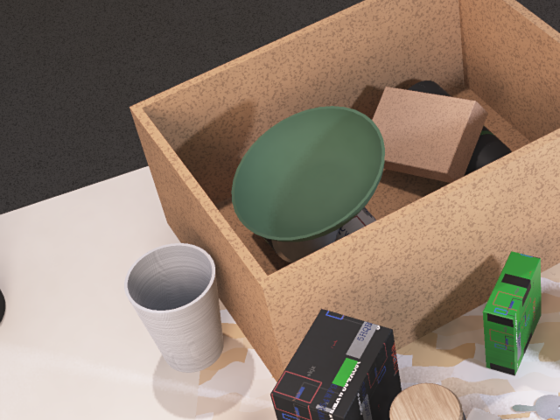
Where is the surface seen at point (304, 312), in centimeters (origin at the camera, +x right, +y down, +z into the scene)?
(2.1, 9.1, 103.6)

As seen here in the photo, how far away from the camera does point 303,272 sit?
100.4cm

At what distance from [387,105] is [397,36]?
0.083m

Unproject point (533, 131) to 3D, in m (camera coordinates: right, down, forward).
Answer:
(0.278, -0.086, 1.290)

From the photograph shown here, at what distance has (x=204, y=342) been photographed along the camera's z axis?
1.127 meters

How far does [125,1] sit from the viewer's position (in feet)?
10.198

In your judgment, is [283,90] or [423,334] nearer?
[423,334]

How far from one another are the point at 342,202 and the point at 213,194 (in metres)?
0.236

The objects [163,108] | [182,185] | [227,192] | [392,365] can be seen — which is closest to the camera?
[392,365]

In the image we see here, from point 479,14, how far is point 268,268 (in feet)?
1.185

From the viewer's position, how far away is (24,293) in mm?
1272

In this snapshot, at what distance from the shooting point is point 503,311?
3.419ft

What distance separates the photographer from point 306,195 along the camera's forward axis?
3.733ft

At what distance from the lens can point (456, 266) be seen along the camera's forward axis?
3.617ft

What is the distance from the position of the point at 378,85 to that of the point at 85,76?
168.8 centimetres

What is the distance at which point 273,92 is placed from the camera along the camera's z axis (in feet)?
4.141

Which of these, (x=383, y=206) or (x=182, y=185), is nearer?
(x=182, y=185)
